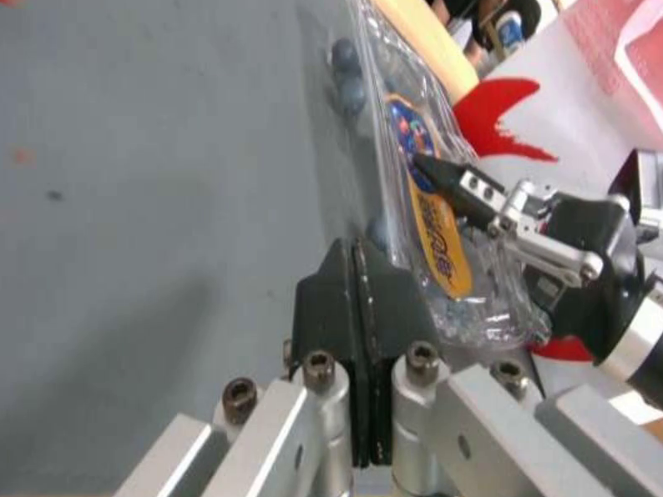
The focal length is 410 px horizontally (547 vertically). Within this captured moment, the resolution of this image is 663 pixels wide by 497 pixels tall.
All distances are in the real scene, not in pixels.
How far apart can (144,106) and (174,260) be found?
48mm

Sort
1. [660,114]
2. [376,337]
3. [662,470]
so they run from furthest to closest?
[660,114] → [376,337] → [662,470]

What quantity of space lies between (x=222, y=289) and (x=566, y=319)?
0.637 ft

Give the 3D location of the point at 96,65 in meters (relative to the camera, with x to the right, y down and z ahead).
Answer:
(-0.083, -0.049, 0.138)

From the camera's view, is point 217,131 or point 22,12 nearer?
point 22,12

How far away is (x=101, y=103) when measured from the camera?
13.4cm

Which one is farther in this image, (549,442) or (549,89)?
(549,89)

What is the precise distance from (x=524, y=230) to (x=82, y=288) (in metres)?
0.22

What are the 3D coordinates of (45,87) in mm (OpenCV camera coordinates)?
(-89, -38, 121)

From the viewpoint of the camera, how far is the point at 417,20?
1.869 ft

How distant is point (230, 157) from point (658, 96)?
342mm

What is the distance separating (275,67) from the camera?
22.8 cm

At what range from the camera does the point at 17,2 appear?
0.12m

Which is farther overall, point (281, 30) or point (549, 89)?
point (549, 89)

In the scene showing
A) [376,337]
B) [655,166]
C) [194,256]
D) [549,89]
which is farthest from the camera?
[549,89]

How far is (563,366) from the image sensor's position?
36.1 cm

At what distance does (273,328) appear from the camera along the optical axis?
156 mm

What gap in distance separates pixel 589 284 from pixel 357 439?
0.19 m

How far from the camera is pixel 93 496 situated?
0.10m

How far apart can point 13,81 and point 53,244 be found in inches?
1.64

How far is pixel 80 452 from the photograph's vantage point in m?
0.10

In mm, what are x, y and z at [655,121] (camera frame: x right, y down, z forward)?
(268, -79, 338)

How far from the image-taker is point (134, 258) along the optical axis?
12.3 cm
